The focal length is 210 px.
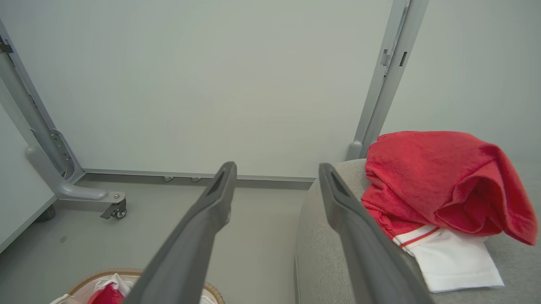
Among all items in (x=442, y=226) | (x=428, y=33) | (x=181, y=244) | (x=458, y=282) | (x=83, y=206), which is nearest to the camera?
(x=181, y=244)

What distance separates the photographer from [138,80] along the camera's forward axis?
1.850ft

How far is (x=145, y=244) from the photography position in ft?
1.959

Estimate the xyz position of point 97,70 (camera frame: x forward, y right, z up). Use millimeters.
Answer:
(547, -472, 222)

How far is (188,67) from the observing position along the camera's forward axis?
0.544 meters

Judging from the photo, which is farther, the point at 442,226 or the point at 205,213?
the point at 442,226

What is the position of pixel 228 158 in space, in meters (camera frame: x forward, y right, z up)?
(0.706, -0.143, -0.024)

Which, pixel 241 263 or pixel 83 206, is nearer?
pixel 241 263

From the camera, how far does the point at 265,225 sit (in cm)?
66.4

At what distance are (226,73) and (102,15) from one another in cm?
31.8

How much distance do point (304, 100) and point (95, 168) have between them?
78.2cm

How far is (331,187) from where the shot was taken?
0.295ft

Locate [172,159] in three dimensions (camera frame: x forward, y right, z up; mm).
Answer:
(714, -340, -30)

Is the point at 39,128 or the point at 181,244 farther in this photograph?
the point at 39,128

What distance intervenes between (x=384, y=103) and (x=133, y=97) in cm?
72.9

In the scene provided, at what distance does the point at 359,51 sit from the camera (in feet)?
1.716

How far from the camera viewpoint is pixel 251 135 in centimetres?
65.9

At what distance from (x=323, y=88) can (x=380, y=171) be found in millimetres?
357

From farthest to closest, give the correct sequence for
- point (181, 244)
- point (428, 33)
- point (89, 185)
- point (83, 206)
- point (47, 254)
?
point (89, 185) > point (83, 206) > point (47, 254) > point (428, 33) > point (181, 244)

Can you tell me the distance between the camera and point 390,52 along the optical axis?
0.527m

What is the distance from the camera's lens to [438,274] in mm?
197

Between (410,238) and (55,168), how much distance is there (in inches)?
35.27

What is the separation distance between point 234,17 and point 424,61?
49.6cm
